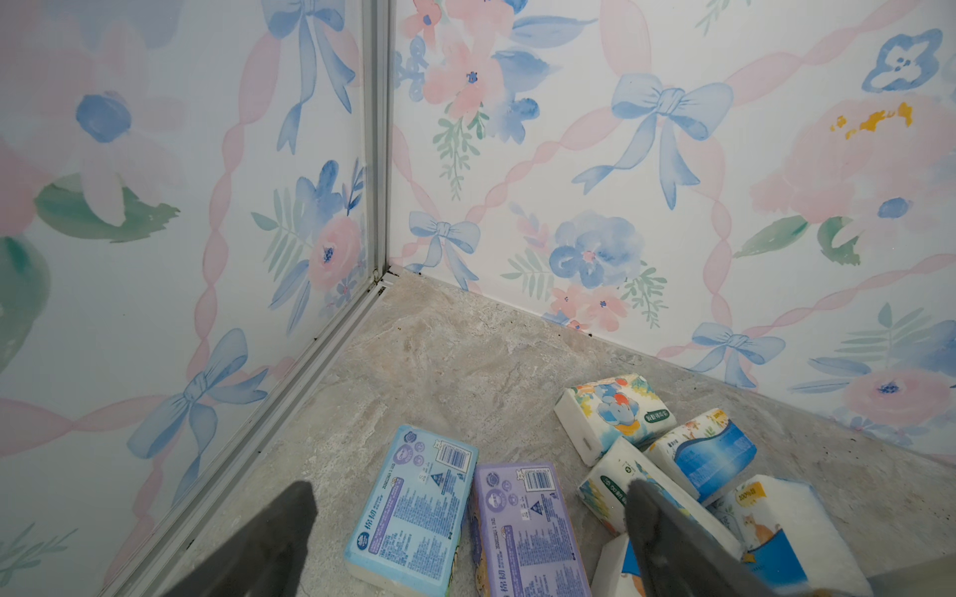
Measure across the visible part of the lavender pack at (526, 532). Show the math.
True size ≈ 9.7 cm
Edges: (482, 542), (571, 523)
Size in pixels = √((571 − 482)² + (542 − 523)²) = 91 px
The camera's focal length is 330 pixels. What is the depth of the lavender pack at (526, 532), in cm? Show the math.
Depth = focal length × true size / size in pixels = 330 × 9.7 / 91 = 35.2 cm
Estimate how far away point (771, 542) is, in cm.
32.0
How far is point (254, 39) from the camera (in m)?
0.309
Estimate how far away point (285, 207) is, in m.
0.417
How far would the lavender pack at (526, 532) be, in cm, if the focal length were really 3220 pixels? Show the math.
Depth = focal length × true size / size in pixels = 3220 × 9.7 / 91 = 343.2 cm
